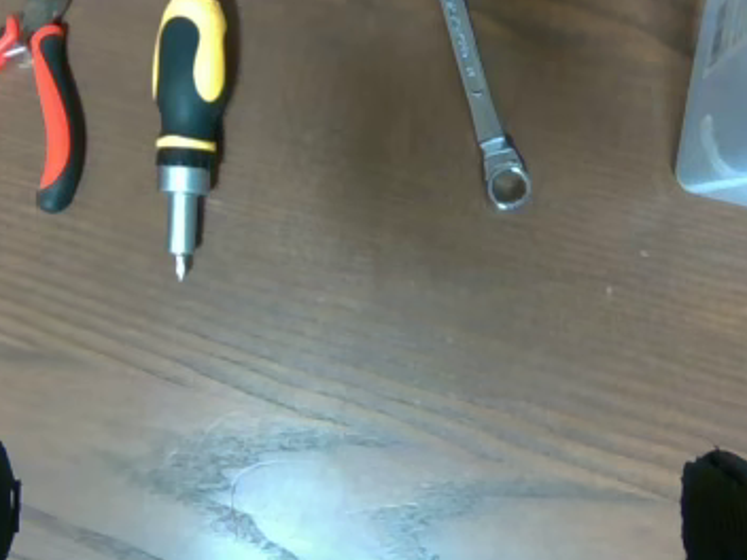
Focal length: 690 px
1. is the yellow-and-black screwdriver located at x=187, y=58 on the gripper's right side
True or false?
false
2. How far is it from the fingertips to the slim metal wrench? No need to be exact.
9 inches
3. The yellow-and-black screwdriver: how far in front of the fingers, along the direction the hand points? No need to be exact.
8 inches
